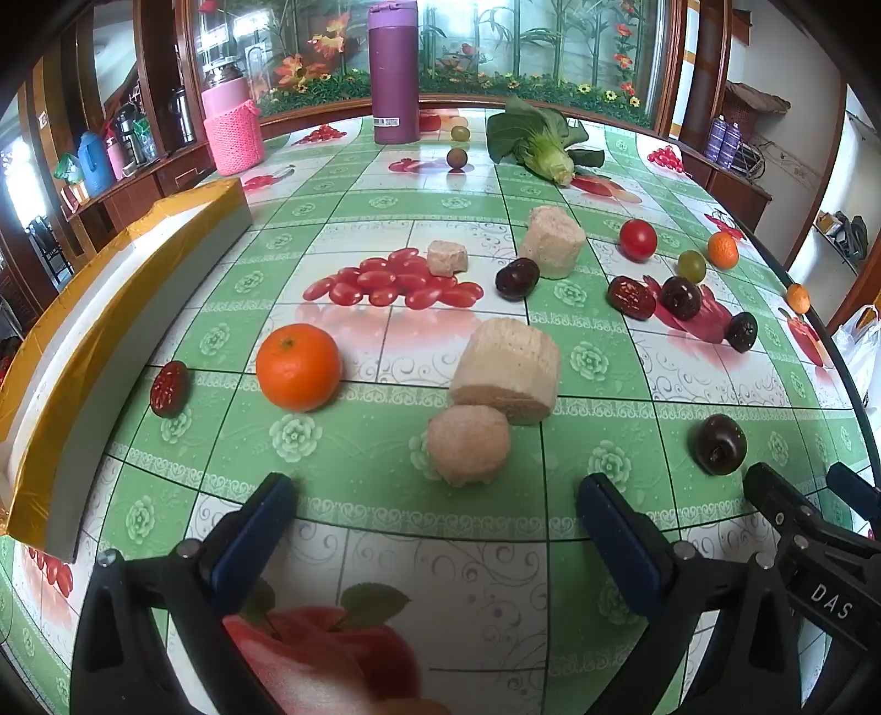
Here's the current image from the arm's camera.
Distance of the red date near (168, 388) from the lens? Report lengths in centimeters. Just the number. 12.2
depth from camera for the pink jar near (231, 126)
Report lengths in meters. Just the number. 0.293
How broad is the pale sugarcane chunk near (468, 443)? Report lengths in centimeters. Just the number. 2.9
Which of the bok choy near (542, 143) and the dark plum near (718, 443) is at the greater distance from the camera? bok choy
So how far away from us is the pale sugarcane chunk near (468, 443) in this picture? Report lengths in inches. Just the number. 4.2
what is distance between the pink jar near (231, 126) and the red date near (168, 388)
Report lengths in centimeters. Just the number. 40.7
